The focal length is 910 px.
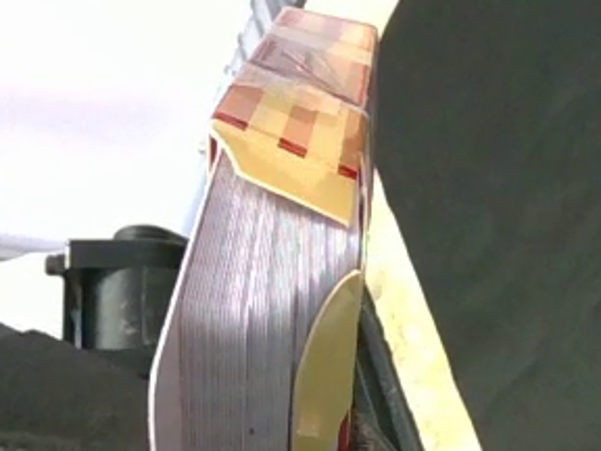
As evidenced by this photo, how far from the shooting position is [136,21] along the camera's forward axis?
67.7 centimetres

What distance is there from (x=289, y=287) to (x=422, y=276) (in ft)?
1.14

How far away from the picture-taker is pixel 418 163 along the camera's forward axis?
0.46 metres

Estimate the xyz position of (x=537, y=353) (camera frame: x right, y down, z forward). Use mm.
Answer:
(93, 51, 353)

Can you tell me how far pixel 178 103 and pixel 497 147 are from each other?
392mm

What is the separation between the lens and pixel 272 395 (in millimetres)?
93

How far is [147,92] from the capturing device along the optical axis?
723mm

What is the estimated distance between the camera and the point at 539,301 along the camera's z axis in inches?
14.01

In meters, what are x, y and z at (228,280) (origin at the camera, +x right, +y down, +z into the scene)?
(-0.007, 0.006, 0.092)

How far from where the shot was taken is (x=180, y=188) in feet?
2.63

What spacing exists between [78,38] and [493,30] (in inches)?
14.36

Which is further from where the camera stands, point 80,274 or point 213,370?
point 80,274

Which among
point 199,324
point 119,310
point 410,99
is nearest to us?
point 199,324

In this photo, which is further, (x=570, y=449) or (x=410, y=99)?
(x=410, y=99)

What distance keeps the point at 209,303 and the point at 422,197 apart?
362mm

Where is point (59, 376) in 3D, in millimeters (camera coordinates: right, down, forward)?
(-47, 29, 173)

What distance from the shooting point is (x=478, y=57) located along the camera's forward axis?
418 mm

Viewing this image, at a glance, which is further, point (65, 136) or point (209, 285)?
point (65, 136)

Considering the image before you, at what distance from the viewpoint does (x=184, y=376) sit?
89 mm

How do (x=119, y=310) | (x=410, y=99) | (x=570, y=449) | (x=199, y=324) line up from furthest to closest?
(x=410, y=99)
(x=119, y=310)
(x=570, y=449)
(x=199, y=324)

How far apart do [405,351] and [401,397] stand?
2.3 centimetres

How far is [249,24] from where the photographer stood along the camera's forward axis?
2.260 ft

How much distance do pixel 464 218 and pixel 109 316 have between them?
0.17m
